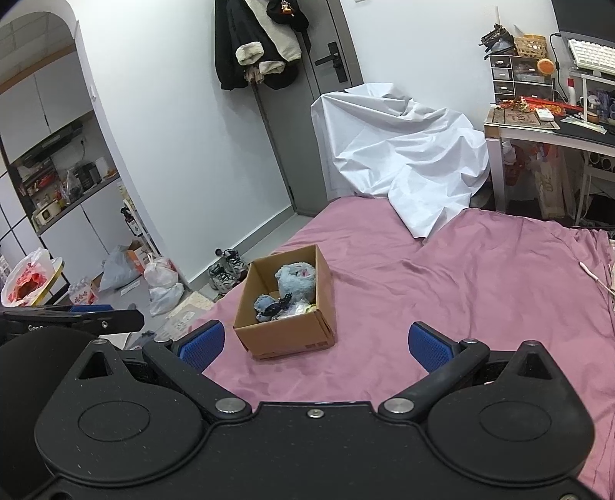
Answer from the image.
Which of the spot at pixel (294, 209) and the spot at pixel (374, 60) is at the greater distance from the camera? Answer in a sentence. Of the spot at pixel (294, 209) and the spot at pixel (374, 60), the camera is farther from the spot at pixel (294, 209).
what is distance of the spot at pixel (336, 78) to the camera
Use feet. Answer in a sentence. The spot at pixel (336, 78) lies at roughly 3.9 ft from the camera.
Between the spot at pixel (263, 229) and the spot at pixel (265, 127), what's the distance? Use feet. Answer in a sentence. The distance from the spot at pixel (263, 229) to the spot at pixel (265, 127) is 2.2 ft.
